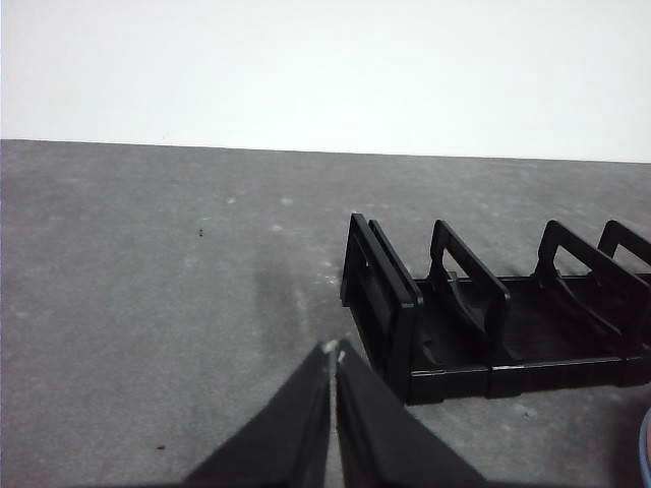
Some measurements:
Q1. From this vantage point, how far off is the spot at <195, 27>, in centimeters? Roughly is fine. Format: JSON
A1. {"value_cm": 63}

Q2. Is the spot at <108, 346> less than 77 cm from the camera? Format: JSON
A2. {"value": true}

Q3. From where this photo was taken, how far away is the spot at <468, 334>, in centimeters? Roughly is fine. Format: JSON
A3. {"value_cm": 33}

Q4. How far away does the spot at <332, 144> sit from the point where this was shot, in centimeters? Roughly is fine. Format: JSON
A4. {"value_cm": 73}

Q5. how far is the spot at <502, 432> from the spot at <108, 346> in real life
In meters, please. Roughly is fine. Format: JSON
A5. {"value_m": 0.26}

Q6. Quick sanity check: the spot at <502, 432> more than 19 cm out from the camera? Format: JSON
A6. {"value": true}

